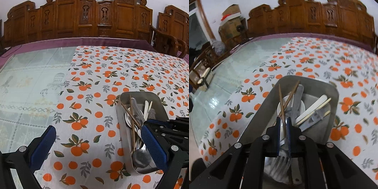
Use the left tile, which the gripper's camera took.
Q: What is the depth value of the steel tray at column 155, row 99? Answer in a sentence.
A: The steel tray at column 155, row 99 appears at a camera distance of 0.284 m.
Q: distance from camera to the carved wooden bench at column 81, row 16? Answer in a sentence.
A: From the viewpoint of this photo, the carved wooden bench at column 81, row 16 is 1.024 m away.
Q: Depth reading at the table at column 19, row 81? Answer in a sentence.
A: Seen from the camera, the table at column 19, row 81 lies at a depth of 0.410 m.
